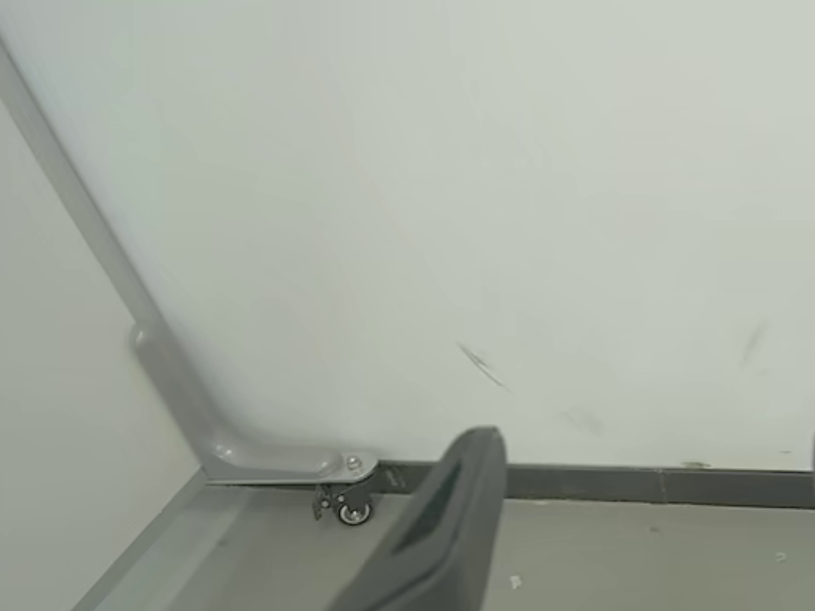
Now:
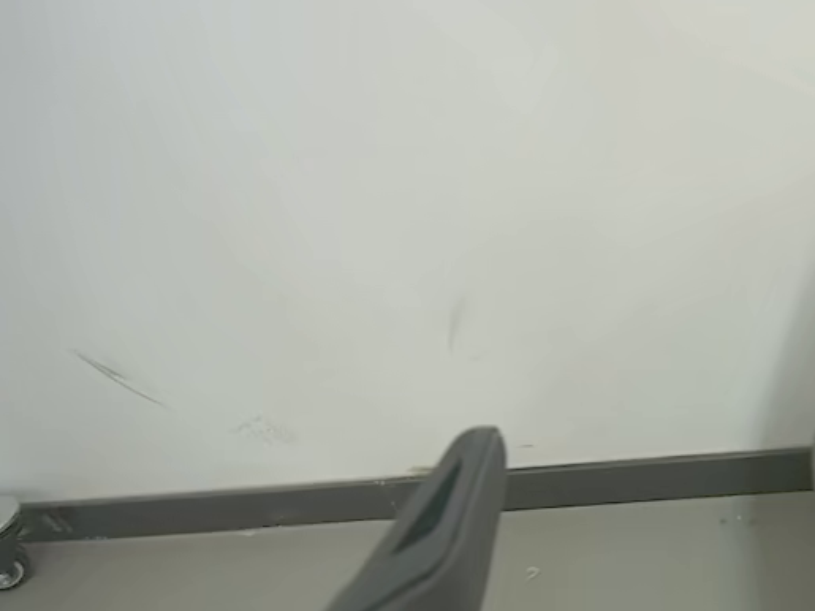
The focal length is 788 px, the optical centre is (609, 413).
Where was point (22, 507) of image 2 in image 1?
[379, 462]
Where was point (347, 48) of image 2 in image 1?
[727, 136]
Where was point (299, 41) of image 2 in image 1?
[693, 130]
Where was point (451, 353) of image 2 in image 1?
[743, 369]
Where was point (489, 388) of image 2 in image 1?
[767, 401]
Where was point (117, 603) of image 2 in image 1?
hidden
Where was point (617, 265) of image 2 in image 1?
out of view
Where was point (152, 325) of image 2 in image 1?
[520, 327]
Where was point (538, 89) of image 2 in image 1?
out of view
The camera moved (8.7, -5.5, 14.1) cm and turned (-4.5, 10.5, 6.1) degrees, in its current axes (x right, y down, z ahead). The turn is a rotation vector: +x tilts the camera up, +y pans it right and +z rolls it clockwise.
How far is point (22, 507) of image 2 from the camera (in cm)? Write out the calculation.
Same point in image 1: (379, 462)
Lens distortion: small
With the camera's turn undone = (379, 462) rotated by (4.5, -10.5, -6.1) degrees = (217, 435)
Parallax in x = 217 - 22 = 195 px
Pixels from centre = 217 - 609 = -392 px
Depth = (focal length × move right - pixels from centre × move ahead) / parallax = (788 × 8.7 - (-392) × 14.1) / 195 = (6855.6 - (-5527.2)) / 195 = 12382.8 / 195 = 63.5 cm
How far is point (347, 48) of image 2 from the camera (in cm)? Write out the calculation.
Same point in image 1: (727, 136)
Lens distortion: small
With the camera's turn undone = (727, 136) rotated by (4.5, -10.5, -6.1) degrees = (549, 63)
Parallax in x = 549 - 347 = 202 px
Pixels from centre = 549 - 609 = -60 px
Depth = (focal length × move right - pixels from centre × move ahead) / parallax = (788 × 8.7 - (-60) × 14.1) / 202 = (6855.6 - (-846)) / 202 = 7701.6 / 202 = 38.1 cm
